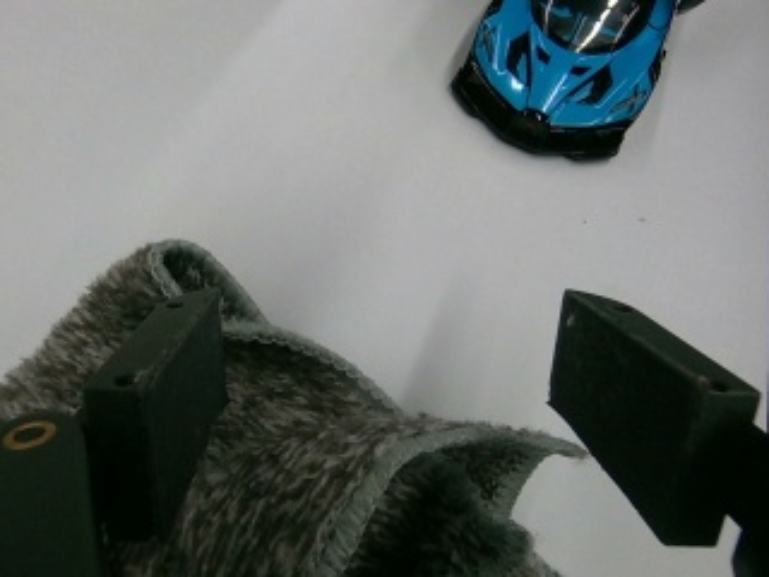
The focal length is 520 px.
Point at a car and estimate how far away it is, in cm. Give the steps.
Location: (558, 75)
Endpoints: (455, 79), (657, 79)
Size in the image = 657 - 455 = 202 px
True size ≈ 7.1 cm
Depth = focal length * true size / size in the image = 520 * 7.1 / 202 = 18.3 cm
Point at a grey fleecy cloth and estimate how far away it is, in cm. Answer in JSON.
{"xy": [344, 486], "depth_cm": 9.3}
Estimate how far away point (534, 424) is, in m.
0.15
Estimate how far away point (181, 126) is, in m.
0.19
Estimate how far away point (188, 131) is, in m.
0.18
